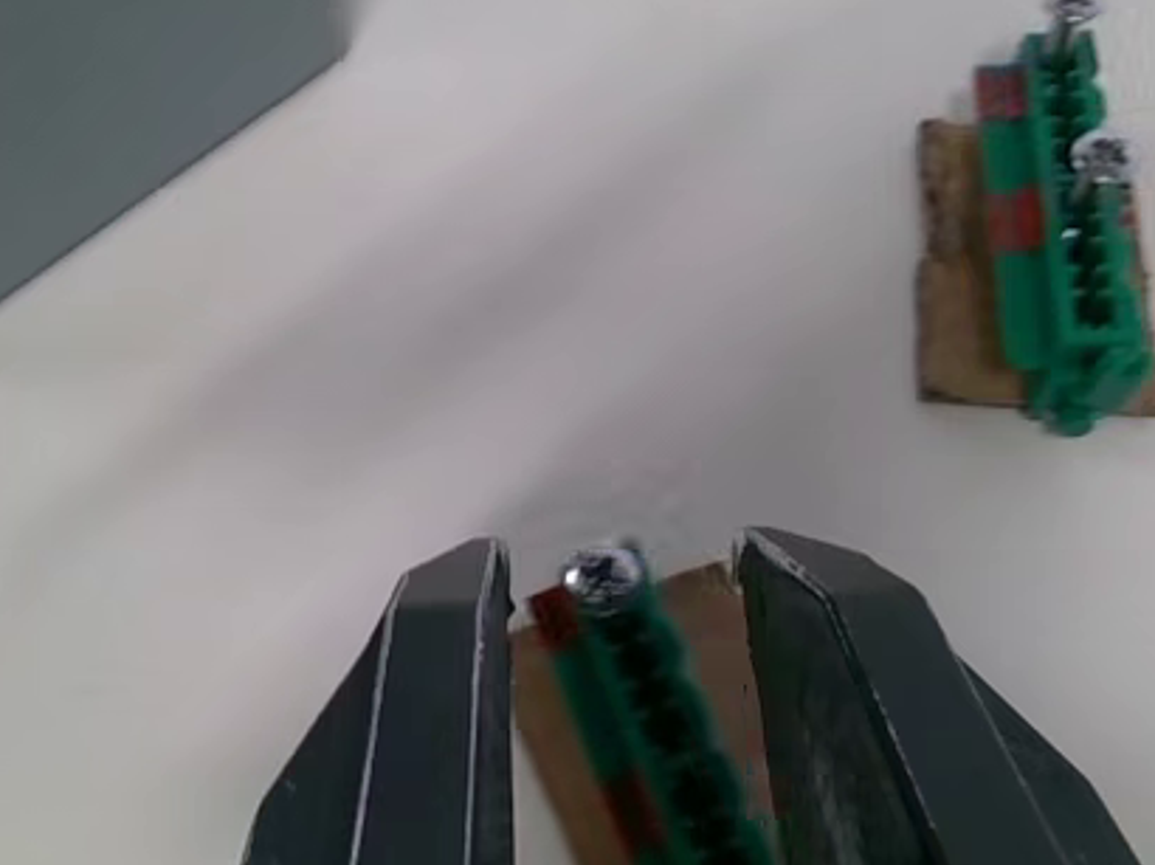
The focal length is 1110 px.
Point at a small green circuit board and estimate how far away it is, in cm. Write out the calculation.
Position in the image: (669, 773)
Edges: (616, 828), (739, 779)
Size in the image = √((739 − 616)² + (828 − 779)²) = 132 px
True size ≈ 1.3 cm
Depth = focal length × true size ÷ size in the image = 1110 × 1.3 ÷ 132 = 10.9 cm
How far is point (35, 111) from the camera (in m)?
0.12
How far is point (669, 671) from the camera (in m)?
0.10
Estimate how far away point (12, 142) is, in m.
0.12
